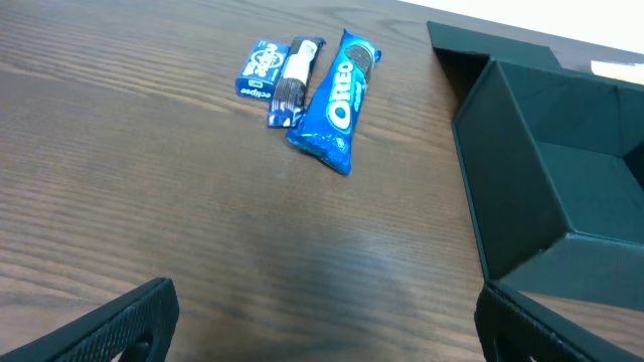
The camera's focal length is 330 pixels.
How wide is the blue Eclipse gum pack at 256,81 from the gripper's point of view? Answer in a sentence. It measures about 3.6 centimeters.
